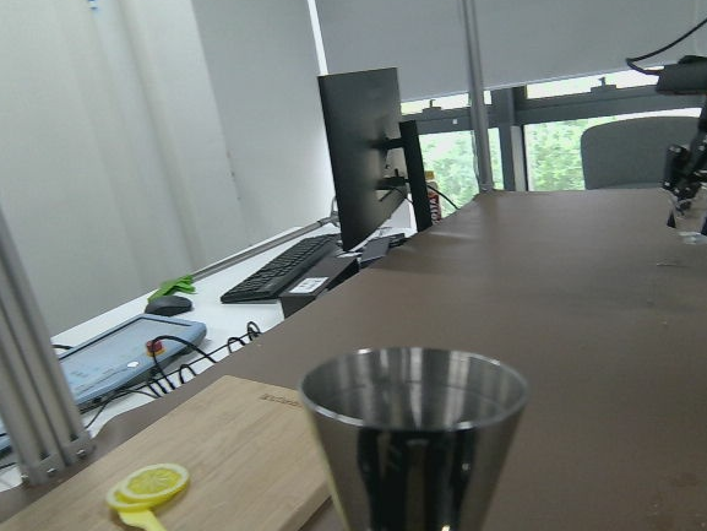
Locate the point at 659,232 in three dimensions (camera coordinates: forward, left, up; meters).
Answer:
(1.051, -0.570, 0.062)

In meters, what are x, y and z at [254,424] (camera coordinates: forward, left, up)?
(0.603, 0.105, -0.169)

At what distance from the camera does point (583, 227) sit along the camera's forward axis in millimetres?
1155

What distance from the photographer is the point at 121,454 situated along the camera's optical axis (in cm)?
58.3

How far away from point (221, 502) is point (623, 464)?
34.6 cm

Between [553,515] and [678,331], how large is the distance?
0.362 metres

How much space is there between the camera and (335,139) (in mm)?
1149

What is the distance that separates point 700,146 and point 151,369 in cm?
91.6

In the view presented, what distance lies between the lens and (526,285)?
0.906 meters

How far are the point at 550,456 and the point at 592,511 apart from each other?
73 millimetres

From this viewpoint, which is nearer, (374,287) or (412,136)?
(374,287)

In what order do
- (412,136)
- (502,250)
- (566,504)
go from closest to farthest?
(566,504) → (502,250) → (412,136)

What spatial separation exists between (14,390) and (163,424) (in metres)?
0.155

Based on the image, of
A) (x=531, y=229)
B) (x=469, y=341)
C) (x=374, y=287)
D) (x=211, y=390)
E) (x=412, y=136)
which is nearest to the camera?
(x=211, y=390)

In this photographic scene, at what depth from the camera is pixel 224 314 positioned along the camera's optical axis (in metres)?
1.253

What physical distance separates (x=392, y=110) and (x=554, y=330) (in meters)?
0.844

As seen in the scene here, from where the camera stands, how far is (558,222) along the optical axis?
4.017ft

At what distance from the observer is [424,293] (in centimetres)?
94.2

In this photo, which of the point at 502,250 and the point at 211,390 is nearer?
the point at 211,390

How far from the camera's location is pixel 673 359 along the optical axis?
0.624 metres

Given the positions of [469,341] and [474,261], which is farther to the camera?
[474,261]

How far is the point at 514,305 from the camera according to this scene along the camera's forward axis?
83.5 centimetres

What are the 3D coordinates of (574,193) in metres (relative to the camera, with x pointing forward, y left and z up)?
(1.467, -0.569, 0.187)
